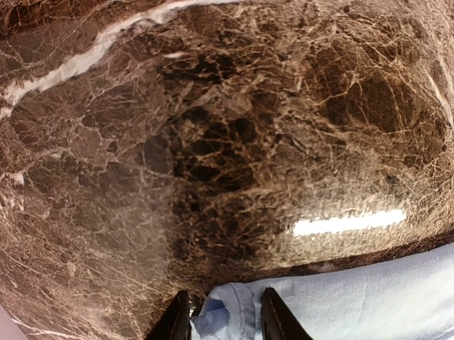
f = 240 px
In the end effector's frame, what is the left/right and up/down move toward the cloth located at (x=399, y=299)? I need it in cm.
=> 8.4 to the right, then 0.4 down
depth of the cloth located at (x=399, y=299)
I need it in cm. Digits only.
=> 8.4
